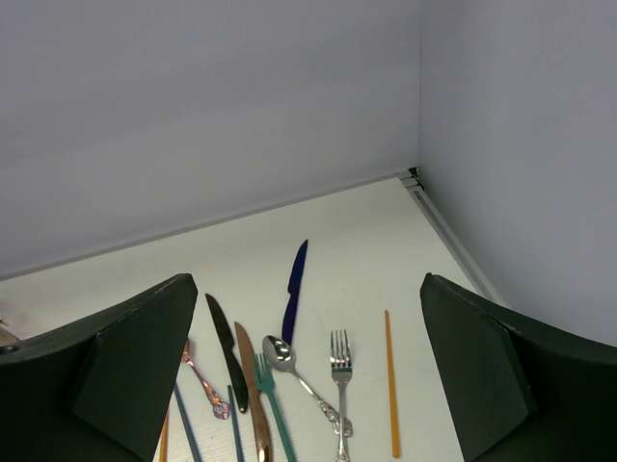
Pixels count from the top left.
1. Would the silver fork at (339, 342) have to move leftward in the image to sit directly above or below the iridescent spoon at (219, 406)?
Yes.
2. Exchanging the iridescent spoon at (219, 406) with the silver fork at (339, 342), does the iridescent spoon at (219, 406) travel toward the image's left or right side?
Right.
